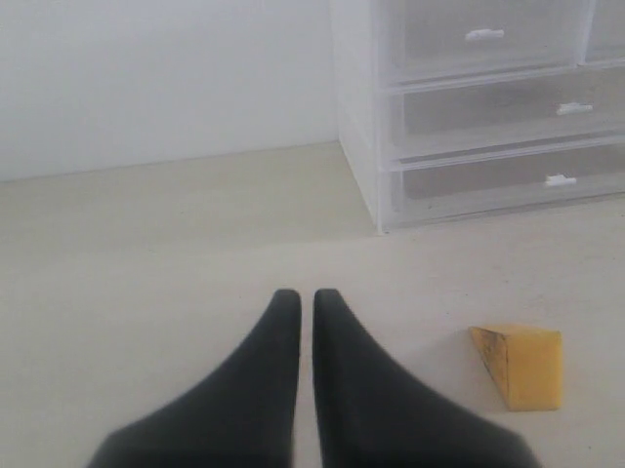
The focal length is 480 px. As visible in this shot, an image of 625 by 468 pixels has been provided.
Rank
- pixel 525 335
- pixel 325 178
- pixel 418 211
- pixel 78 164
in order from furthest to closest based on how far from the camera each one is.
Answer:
pixel 78 164
pixel 325 178
pixel 418 211
pixel 525 335

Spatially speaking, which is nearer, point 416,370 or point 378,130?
point 416,370

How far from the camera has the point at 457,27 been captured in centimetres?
39.8

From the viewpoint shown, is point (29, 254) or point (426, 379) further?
point (29, 254)

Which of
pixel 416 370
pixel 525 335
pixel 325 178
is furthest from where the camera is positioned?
pixel 325 178

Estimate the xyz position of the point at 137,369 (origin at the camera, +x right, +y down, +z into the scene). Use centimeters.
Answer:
(-13.0, 11.7, 36.3)

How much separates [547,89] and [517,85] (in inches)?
1.11

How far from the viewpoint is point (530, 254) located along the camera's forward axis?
434 mm

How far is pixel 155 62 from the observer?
23.91 inches

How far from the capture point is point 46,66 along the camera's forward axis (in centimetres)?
59.9

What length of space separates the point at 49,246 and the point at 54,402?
0.225 m

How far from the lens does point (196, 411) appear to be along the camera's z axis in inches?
2.49

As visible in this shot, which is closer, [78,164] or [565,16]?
[565,16]

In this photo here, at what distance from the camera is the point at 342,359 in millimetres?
82

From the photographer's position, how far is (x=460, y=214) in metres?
0.487

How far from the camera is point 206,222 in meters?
0.532

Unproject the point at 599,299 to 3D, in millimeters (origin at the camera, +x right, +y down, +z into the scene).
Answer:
(226, 69, 380)

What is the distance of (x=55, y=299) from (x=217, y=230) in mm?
163

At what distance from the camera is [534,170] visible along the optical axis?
471 millimetres

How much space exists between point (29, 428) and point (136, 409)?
71 millimetres

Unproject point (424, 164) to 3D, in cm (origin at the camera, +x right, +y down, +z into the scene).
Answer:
(10.7, -4.5, 45.3)

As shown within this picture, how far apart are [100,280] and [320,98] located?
360 millimetres

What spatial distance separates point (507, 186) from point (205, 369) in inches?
13.00
